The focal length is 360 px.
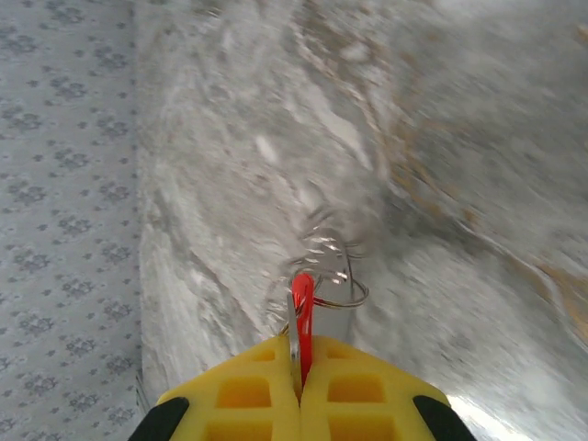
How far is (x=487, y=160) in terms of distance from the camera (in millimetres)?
127

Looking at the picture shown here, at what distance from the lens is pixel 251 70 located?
0.27 meters

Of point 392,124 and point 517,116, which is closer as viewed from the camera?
point 517,116

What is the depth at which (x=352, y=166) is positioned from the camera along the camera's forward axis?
0.18 meters

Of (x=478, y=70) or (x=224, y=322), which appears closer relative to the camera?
(x=478, y=70)

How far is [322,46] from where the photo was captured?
19.7 centimetres

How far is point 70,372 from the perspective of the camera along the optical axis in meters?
0.67

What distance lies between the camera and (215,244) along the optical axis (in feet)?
1.11

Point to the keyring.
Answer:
[349,303]

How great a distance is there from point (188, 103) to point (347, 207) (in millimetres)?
266

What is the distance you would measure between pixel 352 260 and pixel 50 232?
61.9cm

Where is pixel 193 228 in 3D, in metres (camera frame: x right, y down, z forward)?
(-0.110, 0.008, 0.389)

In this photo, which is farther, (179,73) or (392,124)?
(179,73)

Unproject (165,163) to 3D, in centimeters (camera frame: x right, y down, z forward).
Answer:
(-16.7, -7.5, 46.3)

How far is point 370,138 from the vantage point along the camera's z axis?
0.17m

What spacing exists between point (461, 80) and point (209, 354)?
0.34 meters

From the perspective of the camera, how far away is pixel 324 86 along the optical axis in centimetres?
19.8

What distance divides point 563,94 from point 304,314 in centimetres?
10.2

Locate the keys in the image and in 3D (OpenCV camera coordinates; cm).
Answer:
[301,299], at (0.2, 1.8, 8.4)
